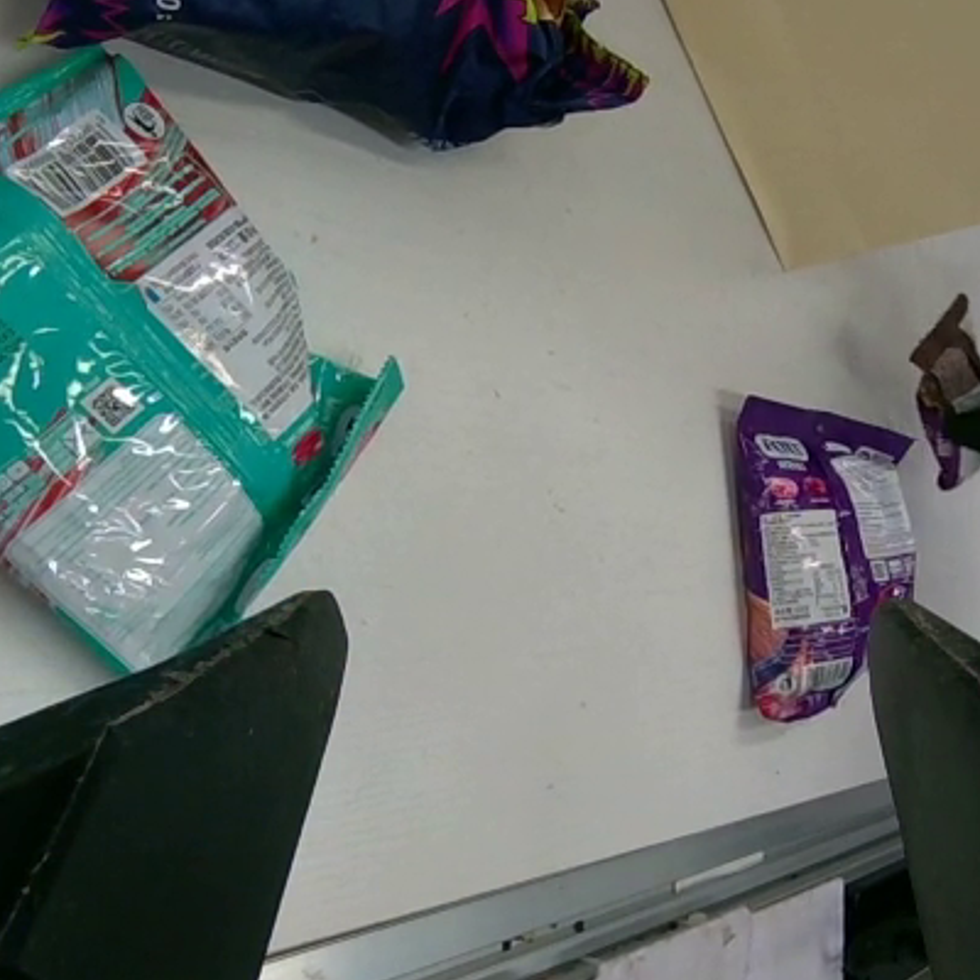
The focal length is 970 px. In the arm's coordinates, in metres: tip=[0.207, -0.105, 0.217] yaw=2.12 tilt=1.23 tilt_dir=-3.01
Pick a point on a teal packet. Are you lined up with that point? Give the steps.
Teal packet: at (101, 388)
Going straight down, the gripper lands at: (129, 635)
Error right in the picture ≈ -0.016 m
Error up in the picture ≈ 0.067 m
Picture right, in the arm's axes = (cos(yaw), sin(yaw)) = (cos(2.12), sin(2.12)) = (-0.522, 0.853)
Picture up, in the arm's axes = (-sin(yaw), cos(yaw)) = (-0.853, -0.522)
Move = error right * picture right + error up * picture up = -0.016 * (-0.522, 0.853) + 0.067 * (-0.853, -0.522) = (-0.049, -0.049) m
New position = tip + move = (0.207, -0.105) + (-0.049, -0.049) = (0.158, -0.154) m
Length of the move = sqrt((-0.049)^2 + (-0.049)^2) = 0.069 m
Lined up (within 0.02 m)? 0.069 >= 0.02, so no
